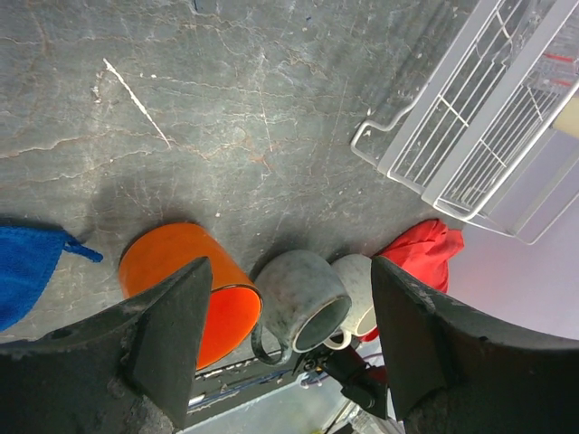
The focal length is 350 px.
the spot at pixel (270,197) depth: 33.7 centimeters
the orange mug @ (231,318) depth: 29.0 centimeters
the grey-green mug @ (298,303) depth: 33.8 centimeters
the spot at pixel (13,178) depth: 19.7 centimeters
